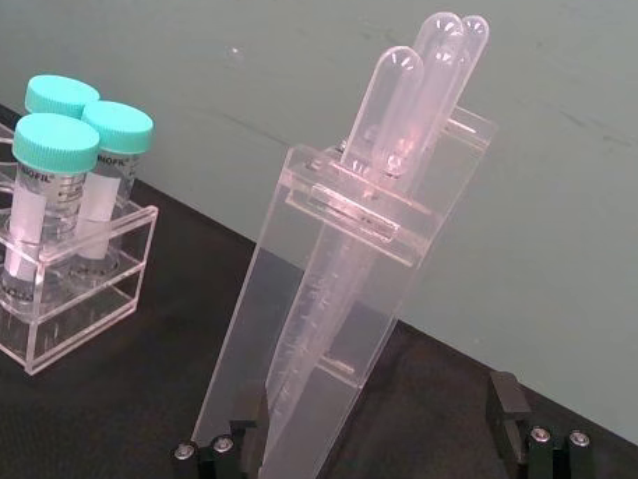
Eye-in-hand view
What depth does the camera see the spot at pixel [571, 414] at in centimeters? A rough figure will do. Answer in JSON.
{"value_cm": 40}
How far are the spot at pixel [571, 414] and the spot at pixel [130, 178] from each other in centimeters? A rough figure will do. Answer in JSON.
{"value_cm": 34}
How far away from the viewer does the spot at pixel [130, 178] sit in centimeters? A rough figure will do. Answer in JSON.
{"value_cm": 29}
The spot at pixel [549, 335]: how much farther than the spot at pixel [346, 437] in centimeters? A rough figure will do. Answer in JSON.
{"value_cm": 35}
Estimate the distance between the camera and the spot at pixel [319, 62]. Report lengths in centimeters. A rough figure will do. Answer in JSON.
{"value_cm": 65}
Camera distance of the spot at pixel [137, 55] in centimeters? A rough figure will do. Answer in JSON.
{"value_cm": 75}
What's the camera depth reading for the spot at pixel [422, 10] in centimeters? A rough figure will do. Answer in JSON.
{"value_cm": 58}
